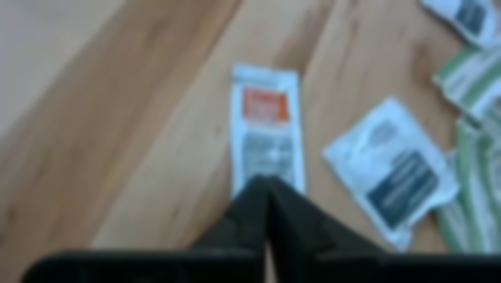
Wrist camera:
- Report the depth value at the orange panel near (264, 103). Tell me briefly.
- It's about 134 mm away.
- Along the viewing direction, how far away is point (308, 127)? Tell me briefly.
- The camera is 138 mm from point (308, 127).
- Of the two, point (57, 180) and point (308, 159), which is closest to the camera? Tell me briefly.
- Should be point (57, 180).
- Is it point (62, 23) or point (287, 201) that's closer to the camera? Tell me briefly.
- Looks like point (287, 201).
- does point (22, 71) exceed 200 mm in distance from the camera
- no
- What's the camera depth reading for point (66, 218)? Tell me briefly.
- The depth is 95 mm.
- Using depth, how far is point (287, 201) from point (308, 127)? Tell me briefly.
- I'd say 61 mm.
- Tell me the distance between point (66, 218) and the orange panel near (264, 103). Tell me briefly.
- Looks like 87 mm.
